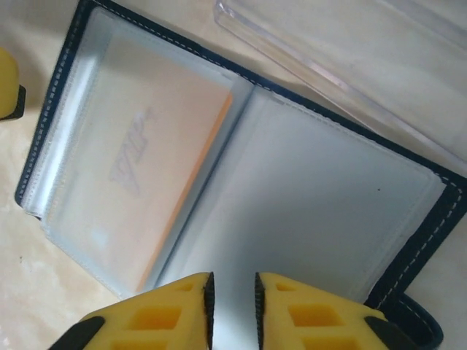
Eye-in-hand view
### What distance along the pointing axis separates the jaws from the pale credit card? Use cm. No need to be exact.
Approx. 4 cm

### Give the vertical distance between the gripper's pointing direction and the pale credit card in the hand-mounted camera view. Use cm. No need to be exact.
3 cm up

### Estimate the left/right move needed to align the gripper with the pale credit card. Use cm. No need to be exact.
4 cm left

